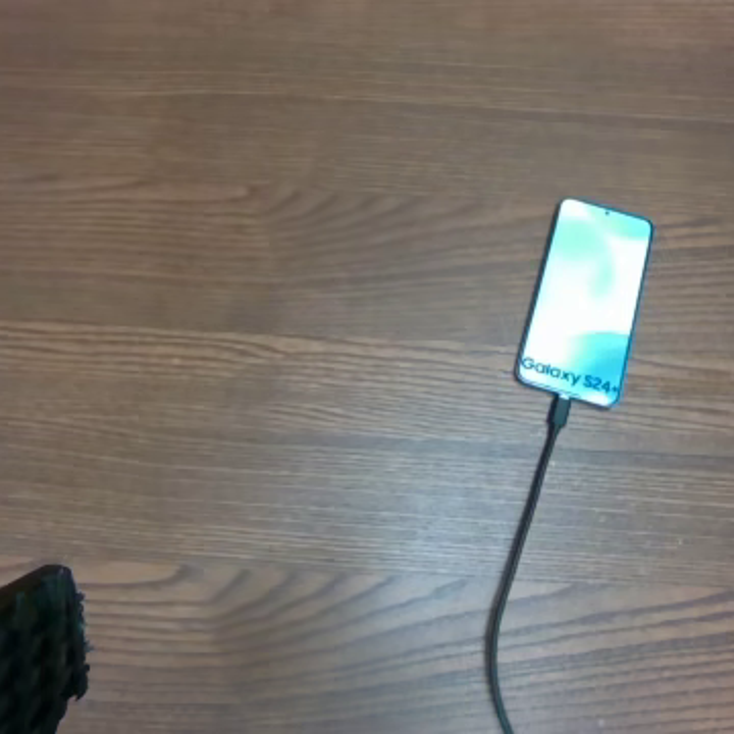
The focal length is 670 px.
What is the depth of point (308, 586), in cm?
42.5
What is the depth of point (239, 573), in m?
0.425
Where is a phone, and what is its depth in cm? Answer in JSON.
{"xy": [573, 355], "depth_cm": 47.6}
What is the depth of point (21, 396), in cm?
45.4
